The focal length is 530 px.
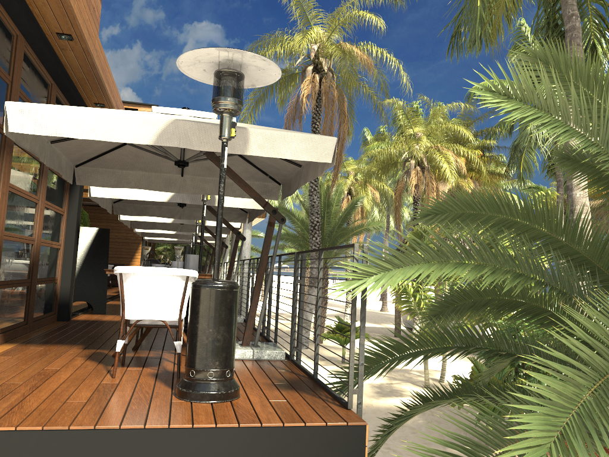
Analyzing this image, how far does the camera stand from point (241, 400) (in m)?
3.23

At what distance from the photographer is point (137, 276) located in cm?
375

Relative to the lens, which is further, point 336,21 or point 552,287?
point 336,21

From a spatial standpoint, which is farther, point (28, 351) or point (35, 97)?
point (35, 97)

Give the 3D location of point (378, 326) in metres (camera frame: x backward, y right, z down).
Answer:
(-29.75, 4.18, 6.09)

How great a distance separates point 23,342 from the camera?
16.7 feet

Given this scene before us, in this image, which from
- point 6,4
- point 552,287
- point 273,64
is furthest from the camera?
point 6,4

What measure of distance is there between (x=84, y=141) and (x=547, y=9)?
11.8m

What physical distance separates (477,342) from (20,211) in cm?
443

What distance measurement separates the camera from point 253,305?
5.04m

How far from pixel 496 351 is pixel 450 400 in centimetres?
72

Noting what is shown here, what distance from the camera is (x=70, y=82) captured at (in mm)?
6293

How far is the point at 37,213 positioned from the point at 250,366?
3.14m

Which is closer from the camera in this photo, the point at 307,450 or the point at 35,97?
the point at 307,450

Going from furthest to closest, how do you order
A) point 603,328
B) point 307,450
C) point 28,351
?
point 28,351
point 307,450
point 603,328

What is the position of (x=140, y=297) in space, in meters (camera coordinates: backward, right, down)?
(-3.78, -1.18, 0.57)

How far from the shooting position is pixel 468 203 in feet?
14.2

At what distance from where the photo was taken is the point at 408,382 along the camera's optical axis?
1314cm

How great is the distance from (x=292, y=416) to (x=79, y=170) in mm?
4248

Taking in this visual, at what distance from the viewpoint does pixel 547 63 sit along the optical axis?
3.85m

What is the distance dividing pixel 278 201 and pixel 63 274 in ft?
137

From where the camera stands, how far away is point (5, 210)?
4.73 m

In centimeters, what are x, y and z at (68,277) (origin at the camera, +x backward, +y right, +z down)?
(-714, -320, 80)
